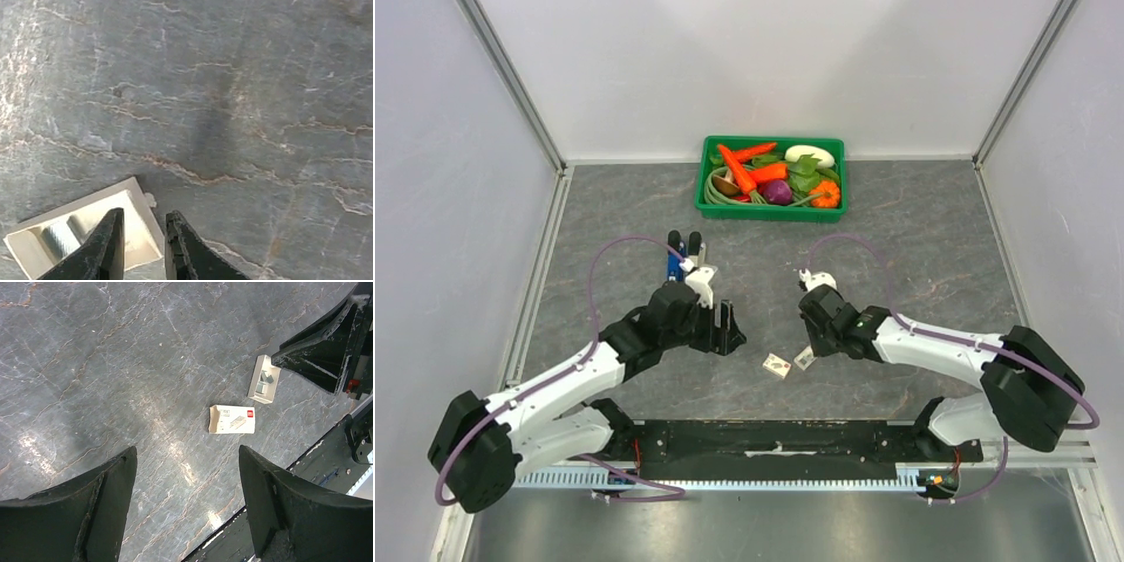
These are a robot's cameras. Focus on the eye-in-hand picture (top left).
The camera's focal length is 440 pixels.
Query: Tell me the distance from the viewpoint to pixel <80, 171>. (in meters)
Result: 0.166 m
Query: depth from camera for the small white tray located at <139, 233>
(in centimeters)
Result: 16.6 cm
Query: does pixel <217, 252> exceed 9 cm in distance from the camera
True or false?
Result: true
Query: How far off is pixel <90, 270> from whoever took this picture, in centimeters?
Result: 9.1 cm
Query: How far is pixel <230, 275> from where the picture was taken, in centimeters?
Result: 9.0 cm
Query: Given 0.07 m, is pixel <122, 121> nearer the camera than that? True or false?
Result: false
